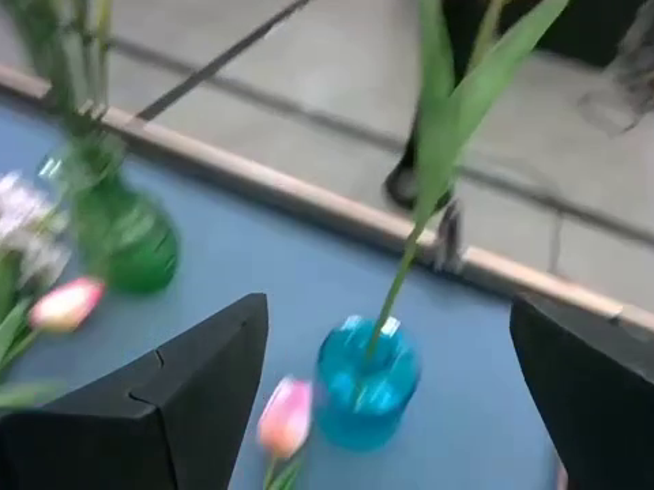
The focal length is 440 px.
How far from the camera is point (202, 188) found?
460 mm

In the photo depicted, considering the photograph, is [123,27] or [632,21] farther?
[123,27]

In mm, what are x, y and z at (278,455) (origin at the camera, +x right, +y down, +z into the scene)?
(-32, 143, 303)

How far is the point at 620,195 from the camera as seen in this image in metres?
1.636

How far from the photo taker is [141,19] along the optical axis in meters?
2.296

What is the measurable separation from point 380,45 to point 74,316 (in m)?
2.208

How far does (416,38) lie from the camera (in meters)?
2.261

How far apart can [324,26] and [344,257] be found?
2.234m

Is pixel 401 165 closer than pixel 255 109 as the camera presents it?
Yes

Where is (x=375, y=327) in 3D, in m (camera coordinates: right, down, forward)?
(0.028, 0.047, 0.252)

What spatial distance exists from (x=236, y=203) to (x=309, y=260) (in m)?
0.102

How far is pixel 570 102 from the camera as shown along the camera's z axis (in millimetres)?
2001

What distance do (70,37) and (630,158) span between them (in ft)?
6.856

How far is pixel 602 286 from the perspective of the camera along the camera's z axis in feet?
4.565

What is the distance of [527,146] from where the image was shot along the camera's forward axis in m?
1.802

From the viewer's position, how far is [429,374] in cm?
34.3

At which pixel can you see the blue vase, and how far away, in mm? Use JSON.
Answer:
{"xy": [364, 384], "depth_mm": 254}

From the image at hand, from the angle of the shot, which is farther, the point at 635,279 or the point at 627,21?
the point at 627,21
